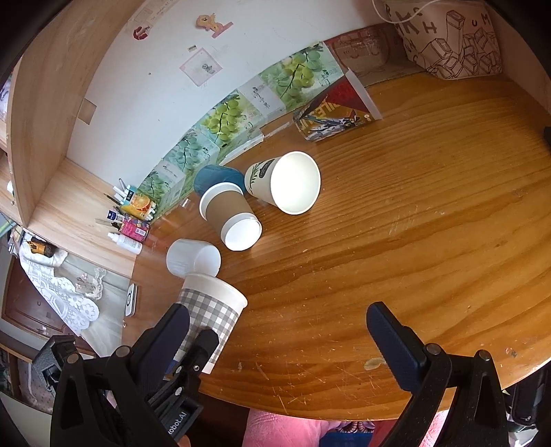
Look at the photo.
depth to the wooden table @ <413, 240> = 16.9 cm
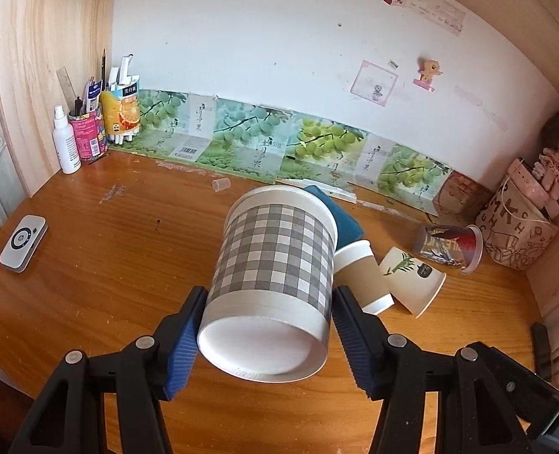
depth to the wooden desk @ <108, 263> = 26.9 cm
